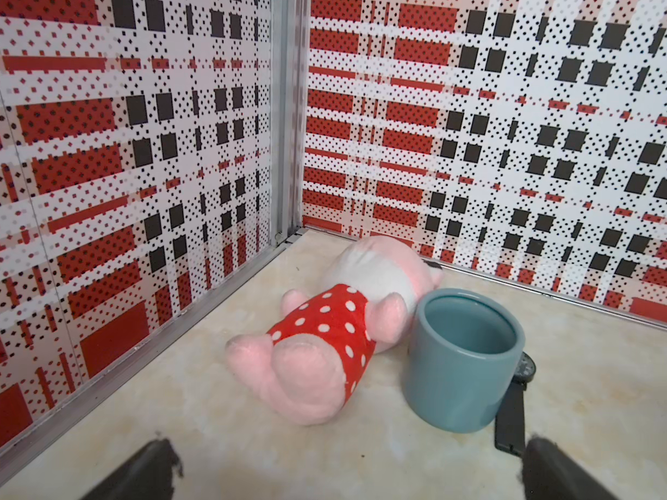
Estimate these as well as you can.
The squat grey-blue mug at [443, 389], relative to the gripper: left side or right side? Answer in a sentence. To bring the tool in line with the squat grey-blue mug at [443, 389], nudge it right.
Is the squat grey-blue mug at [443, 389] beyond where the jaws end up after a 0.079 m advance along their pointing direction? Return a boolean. True
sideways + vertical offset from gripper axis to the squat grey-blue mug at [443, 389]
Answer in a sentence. In the gripper's own frame, pointing the fingers straight at the squat grey-blue mug at [443, 389] calls for a shift of 0.068 m to the right and 0.107 m down.
